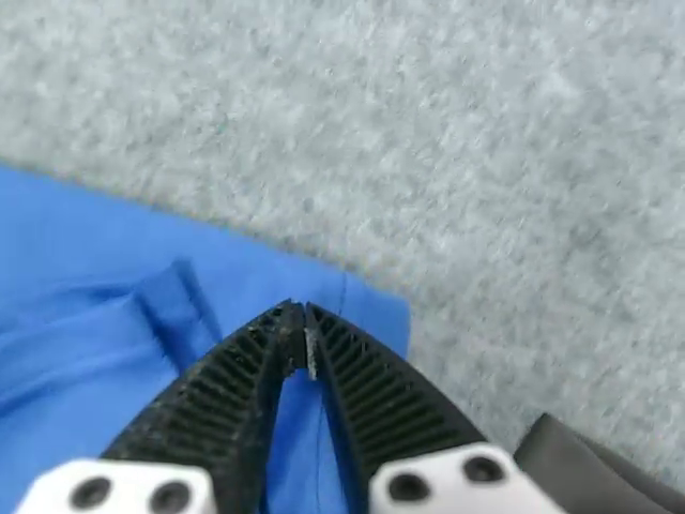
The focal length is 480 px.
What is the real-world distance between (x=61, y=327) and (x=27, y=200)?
37 mm

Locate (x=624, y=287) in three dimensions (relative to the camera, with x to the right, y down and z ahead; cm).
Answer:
(10.7, 1.4, 18.1)

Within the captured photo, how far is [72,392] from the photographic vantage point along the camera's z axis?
0.452 feet

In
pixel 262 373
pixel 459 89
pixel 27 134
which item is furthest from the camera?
pixel 459 89

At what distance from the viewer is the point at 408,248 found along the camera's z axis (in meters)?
0.17

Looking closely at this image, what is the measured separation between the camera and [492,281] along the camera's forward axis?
0.17 meters

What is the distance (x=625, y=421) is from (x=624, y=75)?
12.8 centimetres

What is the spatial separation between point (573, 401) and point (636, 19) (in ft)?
0.47

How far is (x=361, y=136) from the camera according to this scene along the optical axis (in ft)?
0.53

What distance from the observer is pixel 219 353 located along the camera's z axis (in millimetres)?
108

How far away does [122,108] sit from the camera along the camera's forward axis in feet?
0.48

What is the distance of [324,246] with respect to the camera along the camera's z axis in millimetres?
160

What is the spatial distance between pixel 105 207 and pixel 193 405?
0.07 metres

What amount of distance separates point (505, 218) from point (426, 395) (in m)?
0.10

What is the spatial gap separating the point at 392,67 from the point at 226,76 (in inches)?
2.15

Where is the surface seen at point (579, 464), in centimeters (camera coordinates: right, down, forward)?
(8.2, 7.2, 16.4)

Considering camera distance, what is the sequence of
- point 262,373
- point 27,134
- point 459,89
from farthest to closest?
point 459,89 → point 27,134 → point 262,373

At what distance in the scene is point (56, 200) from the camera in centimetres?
13.9

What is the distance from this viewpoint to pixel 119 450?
3.25 inches

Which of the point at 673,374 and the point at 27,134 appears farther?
the point at 673,374

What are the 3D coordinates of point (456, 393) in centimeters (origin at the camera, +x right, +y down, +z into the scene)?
(4.2, 5.0, 17.0)

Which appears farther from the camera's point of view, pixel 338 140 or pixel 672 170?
pixel 672 170

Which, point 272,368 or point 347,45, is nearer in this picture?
point 272,368
